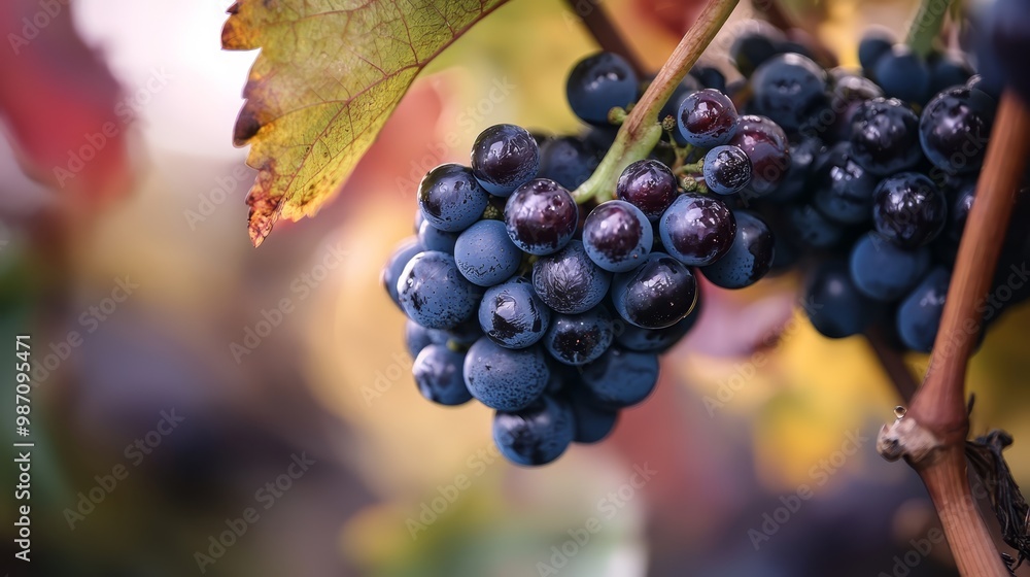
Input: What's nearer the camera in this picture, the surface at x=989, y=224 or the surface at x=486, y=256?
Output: surface at x=989, y=224
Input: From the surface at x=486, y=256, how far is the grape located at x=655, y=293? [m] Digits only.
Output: 0.030
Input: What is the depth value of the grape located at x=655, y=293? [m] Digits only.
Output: 0.158
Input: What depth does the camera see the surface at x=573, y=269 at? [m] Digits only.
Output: 0.160
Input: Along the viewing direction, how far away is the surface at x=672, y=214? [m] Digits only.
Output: 0.159
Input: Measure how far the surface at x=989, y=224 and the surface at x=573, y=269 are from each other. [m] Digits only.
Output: 0.064
